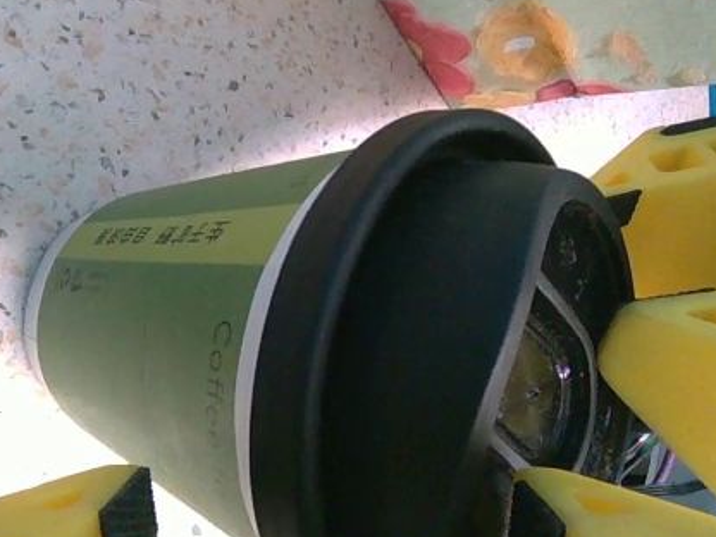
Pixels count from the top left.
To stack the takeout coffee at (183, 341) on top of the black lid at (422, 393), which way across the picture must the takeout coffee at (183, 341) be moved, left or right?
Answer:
Right.
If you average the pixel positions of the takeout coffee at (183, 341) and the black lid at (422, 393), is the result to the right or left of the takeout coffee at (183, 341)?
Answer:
Right.
